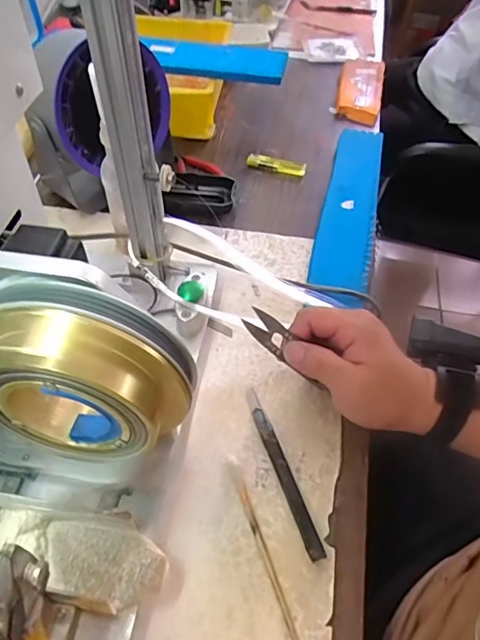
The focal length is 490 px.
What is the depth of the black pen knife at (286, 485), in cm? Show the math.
Opposite edges: (247, 390), (320, 560)
Physical size across the view ~ 14.7 cm
Size in pixels = sqrt((320 - 247)**2 + (560 - 390)**2) = 185 px
Depth = focal length * physical size / size in pixels = 490 * 14.7 / 185 = 38.9 cm
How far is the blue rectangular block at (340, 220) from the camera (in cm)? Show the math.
Opposite edges: (363, 130), (336, 287)
Physical size across the view ~ 18.7 cm
Size in pixels = sqrt((363 - 336)**2 + (287 - 130)**2) = 159 px
Depth = focal length * physical size / size in pixels = 490 * 18.7 / 159 = 57.6 cm
